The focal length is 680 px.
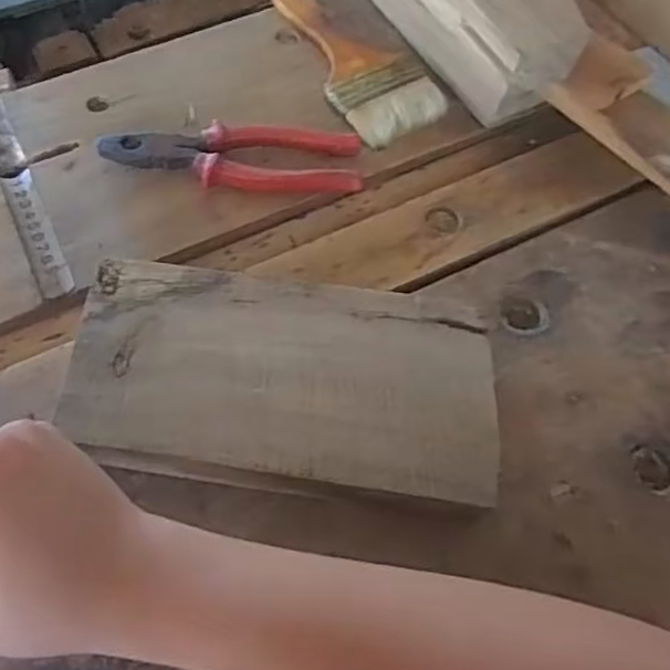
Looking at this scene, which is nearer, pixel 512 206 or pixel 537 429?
pixel 537 429

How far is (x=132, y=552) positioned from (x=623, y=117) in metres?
0.379

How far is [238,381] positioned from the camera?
1.171ft

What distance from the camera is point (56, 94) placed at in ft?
1.544

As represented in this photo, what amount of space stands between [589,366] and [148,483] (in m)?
0.257

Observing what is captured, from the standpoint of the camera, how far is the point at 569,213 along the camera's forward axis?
1.573 ft

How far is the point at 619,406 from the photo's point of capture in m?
0.423

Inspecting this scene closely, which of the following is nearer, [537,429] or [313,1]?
[537,429]

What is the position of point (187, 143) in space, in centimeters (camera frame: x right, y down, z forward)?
(-10.2, -13.2, 44.8)

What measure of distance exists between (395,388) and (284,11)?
13.49 inches

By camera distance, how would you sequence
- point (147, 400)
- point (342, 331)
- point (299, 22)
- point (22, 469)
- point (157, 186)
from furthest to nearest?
point (299, 22) > point (157, 186) > point (342, 331) > point (147, 400) > point (22, 469)

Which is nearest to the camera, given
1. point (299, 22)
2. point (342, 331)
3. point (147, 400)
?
point (147, 400)

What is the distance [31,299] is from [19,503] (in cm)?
18.7

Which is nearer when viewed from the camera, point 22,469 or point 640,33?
point 22,469

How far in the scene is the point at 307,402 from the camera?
356mm

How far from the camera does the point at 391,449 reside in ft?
1.156

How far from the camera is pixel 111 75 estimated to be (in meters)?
0.486

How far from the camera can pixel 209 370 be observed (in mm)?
358

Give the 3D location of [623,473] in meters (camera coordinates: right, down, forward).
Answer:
(0.144, 0.068, 0.406)

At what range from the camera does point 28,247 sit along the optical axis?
0.416 metres

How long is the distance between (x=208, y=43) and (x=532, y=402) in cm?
35.3

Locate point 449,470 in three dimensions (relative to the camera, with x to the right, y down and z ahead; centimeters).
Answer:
(5.0, 6.1, 35.2)

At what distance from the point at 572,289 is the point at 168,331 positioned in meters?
0.249
